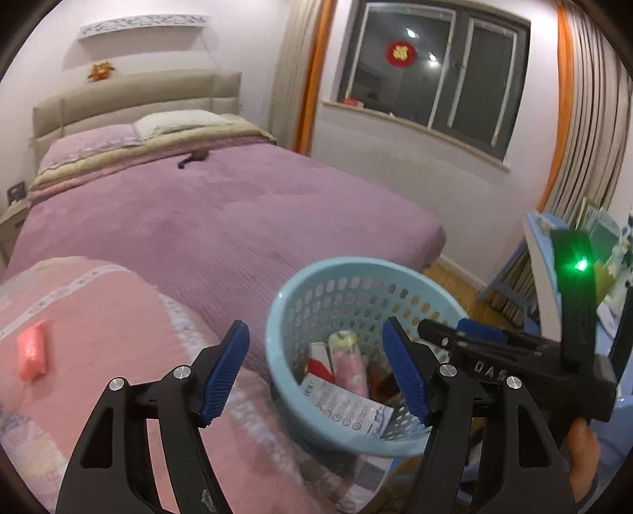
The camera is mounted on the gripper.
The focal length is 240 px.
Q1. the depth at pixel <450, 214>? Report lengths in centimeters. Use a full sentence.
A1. In camera coordinates, pixel <450, 214> has a depth of 157.0 centimetres.

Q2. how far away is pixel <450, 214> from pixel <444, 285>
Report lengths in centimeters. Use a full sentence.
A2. The distance separating pixel <444, 285> and pixel <450, 214> is roughly 51.8 centimetres.

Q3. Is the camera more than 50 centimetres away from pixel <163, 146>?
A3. yep

